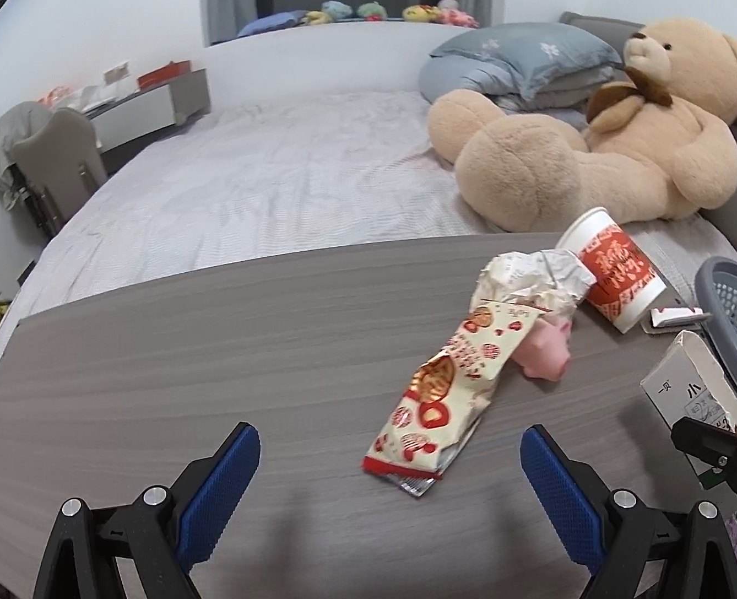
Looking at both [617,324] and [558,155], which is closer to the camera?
[617,324]

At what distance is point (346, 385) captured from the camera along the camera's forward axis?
193 mm

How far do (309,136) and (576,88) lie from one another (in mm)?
910

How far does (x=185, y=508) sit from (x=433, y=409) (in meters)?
0.115

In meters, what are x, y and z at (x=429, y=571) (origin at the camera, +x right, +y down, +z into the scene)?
(0.026, 0.123, 0.115)

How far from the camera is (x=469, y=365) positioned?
0.154 m

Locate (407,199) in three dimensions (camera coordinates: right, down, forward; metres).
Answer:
(0.066, -0.173, 0.563)

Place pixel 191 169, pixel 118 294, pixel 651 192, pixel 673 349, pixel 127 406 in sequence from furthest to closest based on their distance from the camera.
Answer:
pixel 191 169
pixel 651 192
pixel 118 294
pixel 127 406
pixel 673 349

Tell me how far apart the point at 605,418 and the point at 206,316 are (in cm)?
29.0

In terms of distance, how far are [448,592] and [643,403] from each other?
175 mm

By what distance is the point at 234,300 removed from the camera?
25.1cm

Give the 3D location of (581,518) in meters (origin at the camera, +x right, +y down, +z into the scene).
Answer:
(0.051, 0.052, 0.057)

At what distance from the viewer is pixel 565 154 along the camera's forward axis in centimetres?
35.6

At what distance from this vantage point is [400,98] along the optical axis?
1300mm

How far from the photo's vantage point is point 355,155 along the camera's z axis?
740 mm

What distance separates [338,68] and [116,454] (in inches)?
67.03

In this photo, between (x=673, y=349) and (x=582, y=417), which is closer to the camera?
(x=673, y=349)

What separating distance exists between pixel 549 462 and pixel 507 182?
1.248 feet

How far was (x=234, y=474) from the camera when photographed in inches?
3.43

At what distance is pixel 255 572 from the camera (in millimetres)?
115

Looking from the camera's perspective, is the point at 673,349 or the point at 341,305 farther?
the point at 341,305

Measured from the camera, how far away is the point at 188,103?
3.715ft

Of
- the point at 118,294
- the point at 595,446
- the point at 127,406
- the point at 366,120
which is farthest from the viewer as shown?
the point at 366,120
